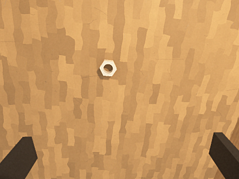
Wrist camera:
Going straight from the nut at pixel x=105, y=72 to the spot at x=159, y=160 covers 24 centimeters.
Measured from the camera, the spot at x=47, y=30 is 29 centimeters away.
The z-distance from the camera to the nut at pixel x=105, y=72 is 30 centimeters.
The range offset of the spot at x=159, y=160 beyond the spot at x=171, y=65 is 8 centimeters.
